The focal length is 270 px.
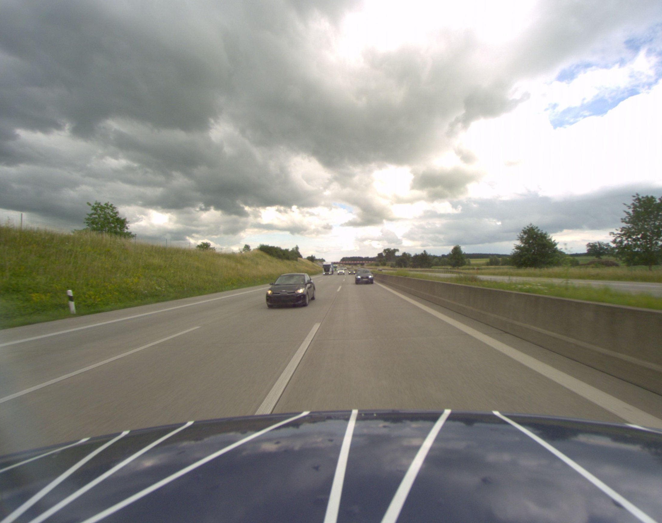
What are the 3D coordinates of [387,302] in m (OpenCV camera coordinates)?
(2.81, 1.98, 12.88)

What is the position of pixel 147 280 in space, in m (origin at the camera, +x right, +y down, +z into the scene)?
(-14.71, 1.61, 23.75)

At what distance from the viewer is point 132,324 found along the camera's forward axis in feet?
33.4

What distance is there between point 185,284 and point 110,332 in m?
19.0

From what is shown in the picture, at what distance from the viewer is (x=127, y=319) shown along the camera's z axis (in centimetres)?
1149

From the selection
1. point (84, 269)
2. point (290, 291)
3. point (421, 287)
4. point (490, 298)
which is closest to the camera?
point (490, 298)

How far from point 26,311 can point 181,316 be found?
802 cm

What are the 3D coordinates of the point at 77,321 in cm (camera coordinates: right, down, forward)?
(-990, 238, 1174)

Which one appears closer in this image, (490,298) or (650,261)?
(490,298)

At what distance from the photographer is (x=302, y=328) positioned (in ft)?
26.0

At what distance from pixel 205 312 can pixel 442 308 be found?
984 centimetres

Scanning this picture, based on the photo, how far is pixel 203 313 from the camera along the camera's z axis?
12312 mm

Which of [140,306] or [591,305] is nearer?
[591,305]

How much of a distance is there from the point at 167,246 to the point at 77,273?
18.9 meters

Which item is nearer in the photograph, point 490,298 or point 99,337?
point 490,298

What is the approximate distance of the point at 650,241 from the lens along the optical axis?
1113 inches

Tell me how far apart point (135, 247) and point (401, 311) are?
3191 cm

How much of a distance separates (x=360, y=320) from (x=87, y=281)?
19230 mm

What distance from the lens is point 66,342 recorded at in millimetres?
7859

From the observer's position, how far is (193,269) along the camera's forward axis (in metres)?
33.4

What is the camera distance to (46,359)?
6.34 meters

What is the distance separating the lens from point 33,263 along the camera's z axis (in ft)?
59.7

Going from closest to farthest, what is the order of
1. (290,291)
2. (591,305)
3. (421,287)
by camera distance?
(591,305)
(290,291)
(421,287)
